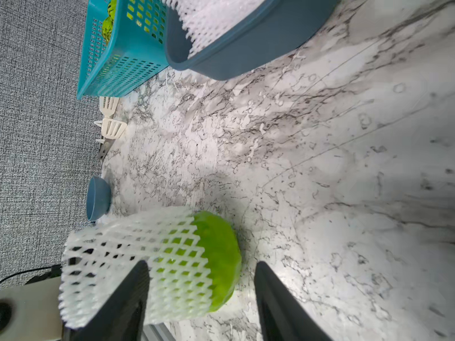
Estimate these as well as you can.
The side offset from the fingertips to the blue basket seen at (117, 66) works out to 15.0 cm to the left.
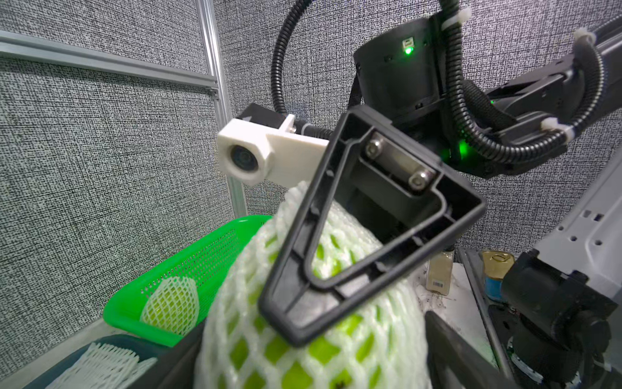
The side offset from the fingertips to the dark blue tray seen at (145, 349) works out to 22.8 cm to the left.
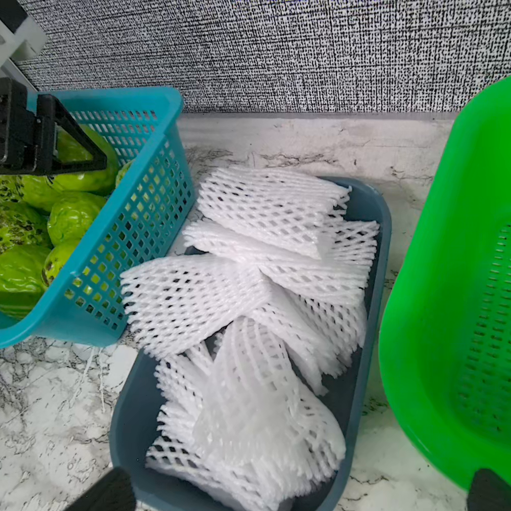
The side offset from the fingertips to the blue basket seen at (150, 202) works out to 15.4 cm to the left.
